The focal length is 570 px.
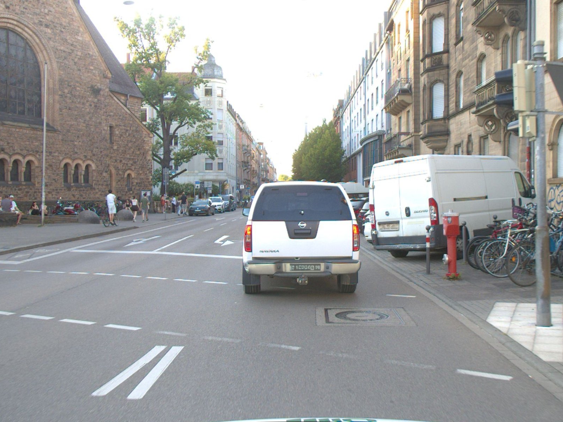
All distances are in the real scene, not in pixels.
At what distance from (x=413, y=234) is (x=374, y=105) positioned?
1989 inches

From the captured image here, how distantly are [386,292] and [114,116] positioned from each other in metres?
42.7

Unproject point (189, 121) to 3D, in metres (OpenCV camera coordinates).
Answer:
(-11.87, -10.94, 73.40)

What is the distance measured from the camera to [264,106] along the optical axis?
50346mm

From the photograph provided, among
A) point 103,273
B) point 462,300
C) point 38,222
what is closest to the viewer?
point 462,300

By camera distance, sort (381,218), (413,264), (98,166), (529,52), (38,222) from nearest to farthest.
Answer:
(529,52)
(413,264)
(381,218)
(38,222)
(98,166)

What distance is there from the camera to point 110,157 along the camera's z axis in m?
46.1

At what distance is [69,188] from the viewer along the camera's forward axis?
138 feet

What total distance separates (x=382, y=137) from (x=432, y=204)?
33564 mm

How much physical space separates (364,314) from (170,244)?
41.5 feet

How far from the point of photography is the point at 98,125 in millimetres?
44805

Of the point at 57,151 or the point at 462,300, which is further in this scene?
the point at 57,151

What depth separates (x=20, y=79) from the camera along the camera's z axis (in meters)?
39.1

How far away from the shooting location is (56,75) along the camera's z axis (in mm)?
41170

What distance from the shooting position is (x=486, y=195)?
14.2 m

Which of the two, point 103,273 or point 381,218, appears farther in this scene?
point 381,218

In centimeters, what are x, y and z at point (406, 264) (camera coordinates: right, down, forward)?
(289, 119, 1303)

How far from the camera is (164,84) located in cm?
6989

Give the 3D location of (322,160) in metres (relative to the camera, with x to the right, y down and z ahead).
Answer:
(5.82, -6.75, 79.66)

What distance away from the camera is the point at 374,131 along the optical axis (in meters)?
56.5

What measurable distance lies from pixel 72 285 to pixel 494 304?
706 centimetres

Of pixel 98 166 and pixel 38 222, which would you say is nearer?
pixel 38 222

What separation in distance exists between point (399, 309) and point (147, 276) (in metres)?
5.58
